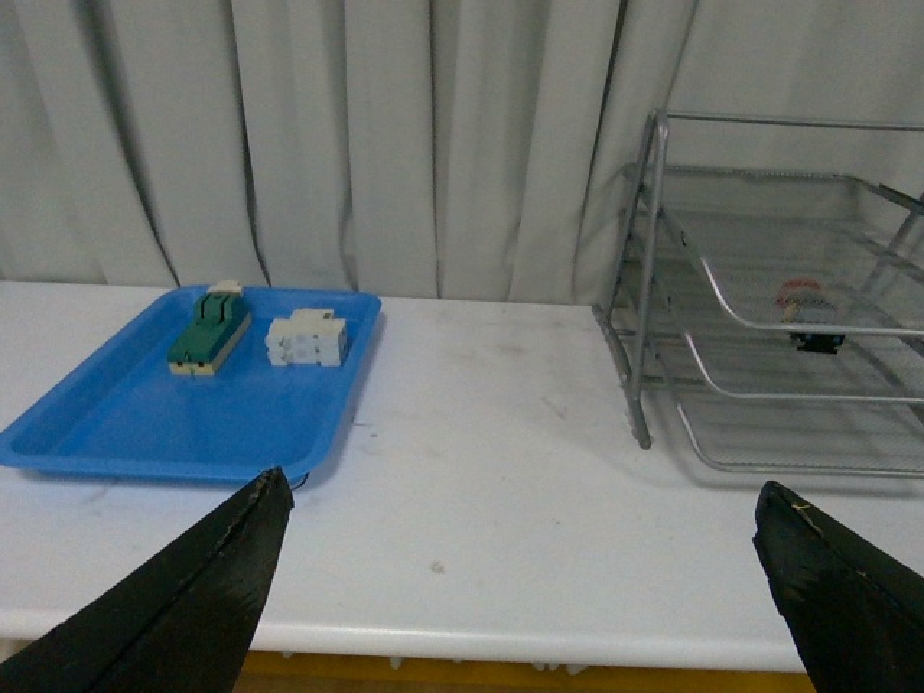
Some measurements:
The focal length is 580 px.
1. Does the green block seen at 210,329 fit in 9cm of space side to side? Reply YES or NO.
YES
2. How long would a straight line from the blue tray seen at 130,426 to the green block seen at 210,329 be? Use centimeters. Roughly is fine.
13
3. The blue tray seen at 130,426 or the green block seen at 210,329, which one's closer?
blue tray
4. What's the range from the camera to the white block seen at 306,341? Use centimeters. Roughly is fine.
59
